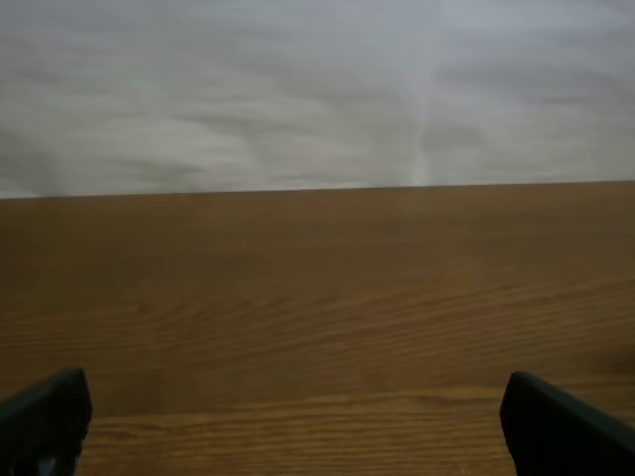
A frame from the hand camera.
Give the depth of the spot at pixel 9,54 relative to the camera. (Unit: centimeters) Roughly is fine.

Approximately 50 centimeters.

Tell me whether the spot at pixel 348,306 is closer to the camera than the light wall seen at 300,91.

yes

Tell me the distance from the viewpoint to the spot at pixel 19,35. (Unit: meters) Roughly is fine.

Somewhere near 0.49 meters.

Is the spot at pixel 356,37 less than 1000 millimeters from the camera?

yes

